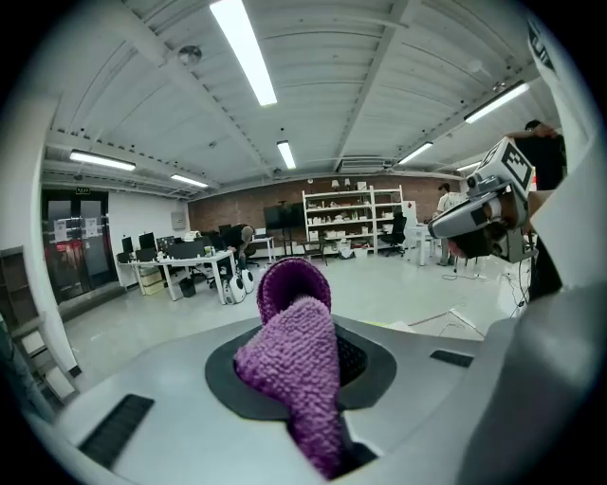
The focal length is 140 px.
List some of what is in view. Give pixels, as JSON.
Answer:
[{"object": "cloth", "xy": [289, 328]}]

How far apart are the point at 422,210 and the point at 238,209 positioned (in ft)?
19.70

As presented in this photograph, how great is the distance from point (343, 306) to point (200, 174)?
4.33 m

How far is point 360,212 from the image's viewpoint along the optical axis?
3.92m

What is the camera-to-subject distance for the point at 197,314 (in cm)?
151.2

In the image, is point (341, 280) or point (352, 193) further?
point (352, 193)

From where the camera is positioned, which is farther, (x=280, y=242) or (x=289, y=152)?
(x=280, y=242)

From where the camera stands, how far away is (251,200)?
4.17 meters

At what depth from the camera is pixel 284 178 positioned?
156.62 inches

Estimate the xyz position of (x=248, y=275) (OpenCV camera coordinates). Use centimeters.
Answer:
(-82.9, 54.5, 217.5)

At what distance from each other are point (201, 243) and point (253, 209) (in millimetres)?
2723

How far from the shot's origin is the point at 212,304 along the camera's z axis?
179.2 cm

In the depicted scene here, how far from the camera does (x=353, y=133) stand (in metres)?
2.00

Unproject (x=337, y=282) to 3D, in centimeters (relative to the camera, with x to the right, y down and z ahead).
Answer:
(61.9, 69.1, 226.8)

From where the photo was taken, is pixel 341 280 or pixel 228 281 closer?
pixel 228 281

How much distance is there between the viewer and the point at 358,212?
3923 millimetres

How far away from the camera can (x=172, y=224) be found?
133.28 inches

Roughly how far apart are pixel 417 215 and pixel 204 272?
6446mm
